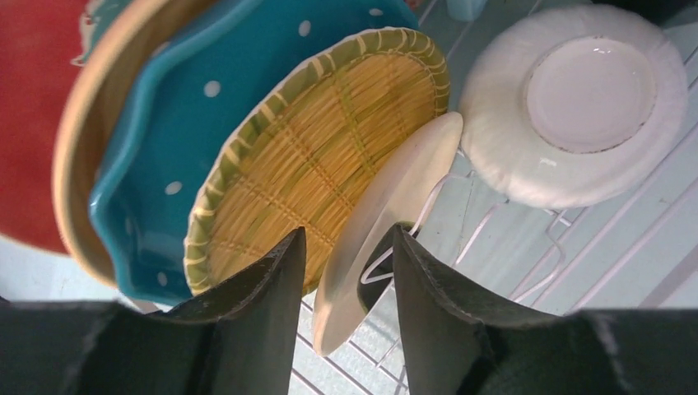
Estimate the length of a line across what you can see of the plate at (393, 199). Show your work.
Actual size ≈ 12.5 cm
Edge pixels: (313, 343), (443, 115)
Size in pixels = √((443 − 313)² + (343 − 115)²) = 262 px
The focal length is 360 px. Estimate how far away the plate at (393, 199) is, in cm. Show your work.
Distance = focal length × actual size / size in pixels = 360 × 12.5 / 262 = 17.2 cm
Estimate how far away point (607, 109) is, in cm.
15.8
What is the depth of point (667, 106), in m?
0.157
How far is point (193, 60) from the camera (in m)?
0.107
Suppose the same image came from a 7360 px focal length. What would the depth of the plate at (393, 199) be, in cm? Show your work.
Distance = focal length × actual size / size in pixels = 7360 × 12.5 / 262 = 351.1 cm
